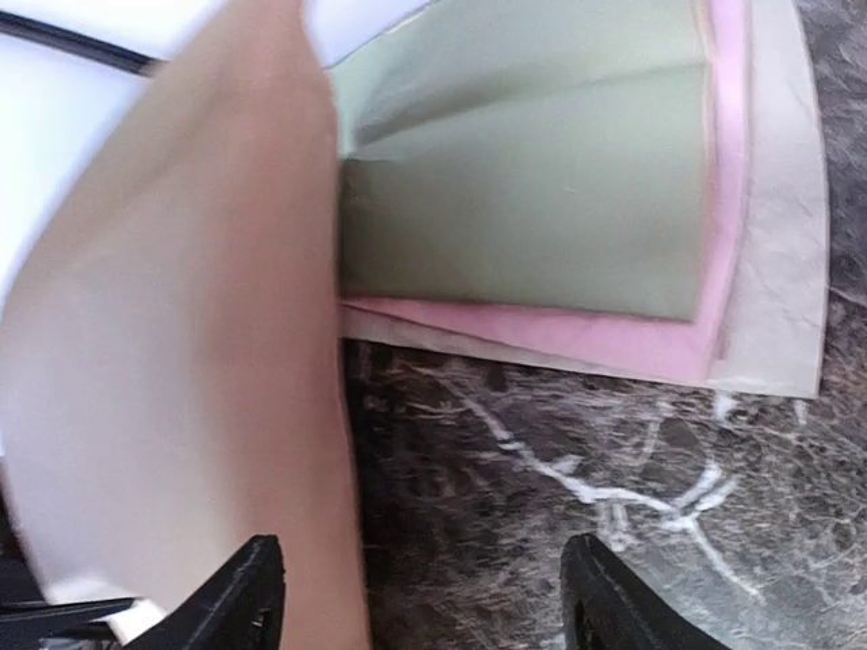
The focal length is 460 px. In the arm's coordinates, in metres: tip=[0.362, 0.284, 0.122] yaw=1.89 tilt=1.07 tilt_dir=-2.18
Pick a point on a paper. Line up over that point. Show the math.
Paper: at (768, 352)
Where the gripper would land: (626, 513)
Error right in the image ≈ 0.065 m
Error up in the image ≈ 0.052 m
Image right, in the arm's axes = (cos(yaw), sin(yaw)) = (cos(1.89), sin(1.89)) = (-0.314, 0.949)
Image up, in the arm's axes = (-sin(yaw), cos(yaw)) = (-0.949, -0.314)
Move = error right · image right + error up · image up = 0.065 · (-0.314, 0.949) + 0.052 · (-0.949, -0.314) = (-0.070, 0.045) m
New position = tip + move = (0.362, 0.284) + (-0.070, 0.045) = (0.292, 0.329) m
Distance to move = √((-0.070)² + 0.045²) = 0.083 m
Lined up before moving (within 0.02 m)? 0.083 ≥ 0.02, so no
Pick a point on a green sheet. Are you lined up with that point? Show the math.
Green sheet: at (524, 141)
Where the gripper would land: (626, 513)
Error right in the image ≈ -0.023 m
Error up in the image ≈ 0.188 m
Image right, in the arm's axes = (cos(yaw), sin(yaw)) = (cos(1.89), sin(1.89)) = (-0.314, 0.949)
Image up, in the arm's axes = (-sin(yaw), cos(yaw)) = (-0.949, -0.314)
Move = error right · image right + error up · image up = -0.023 · (-0.314, 0.949) + 0.188 · (-0.949, -0.314) = (-0.171, -0.081) m
New position = tip + move = (0.362, 0.284) + (-0.171, -0.081) = (0.191, 0.203) m
Distance to move = √((-0.171)² + (-0.081)²) = 0.189 m
Lined up (within 0.02 m)? 0.189 ≥ 0.02, so no
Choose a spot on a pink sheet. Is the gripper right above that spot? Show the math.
Pink sheet: at (669, 351)
Where the gripper would land: (626, 513)
Error right in the image ≈ 0.029 m
Error up in the image ≈ 0.059 m
Image right, in the arm's axes = (cos(yaw), sin(yaw)) = (cos(1.89), sin(1.89)) = (-0.314, 0.949)
Image up, in the arm's axes = (-sin(yaw), cos(yaw)) = (-0.949, -0.314)
Move = error right · image right + error up · image up = 0.029 · (-0.314, 0.949) + 0.059 · (-0.949, -0.314) = (-0.065, 0.009) m
New position = tip + move = (0.362, 0.284) + (-0.065, 0.009) = (0.297, 0.293) m
Distance to move = √((-0.065)² + 0.009²) = 0.066 m
Lined up (within 0.02 m)? 0.066 ≥ 0.02, so no
